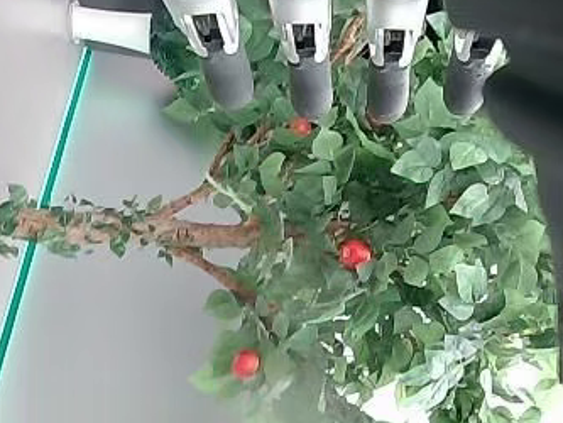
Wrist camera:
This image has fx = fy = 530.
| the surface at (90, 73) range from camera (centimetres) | 123.0 |
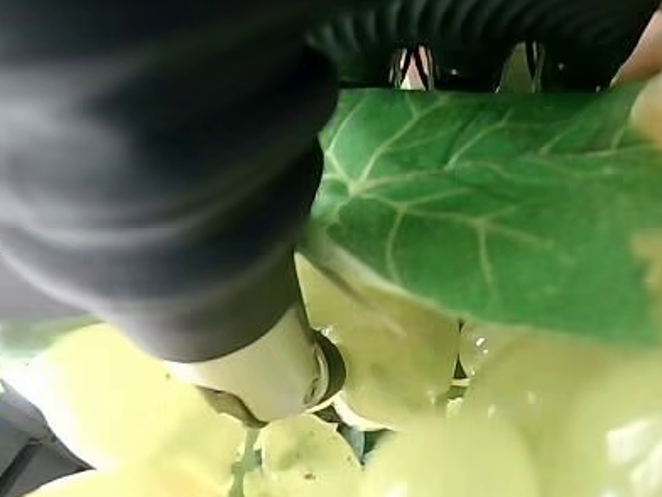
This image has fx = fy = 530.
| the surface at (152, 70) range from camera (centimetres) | 5.1 |
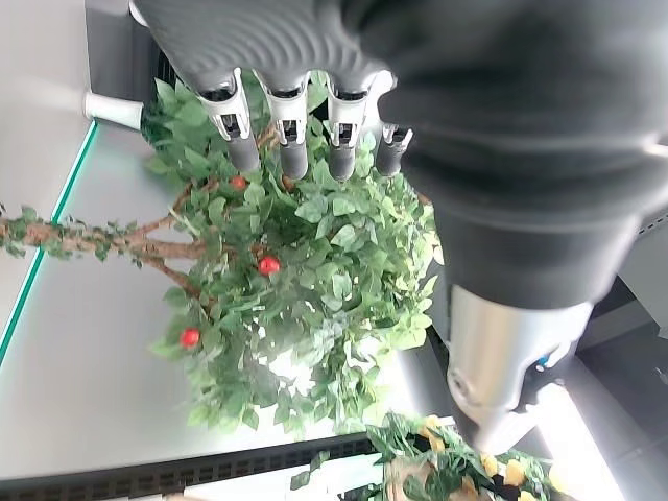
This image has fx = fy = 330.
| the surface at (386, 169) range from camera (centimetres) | 17.1 |
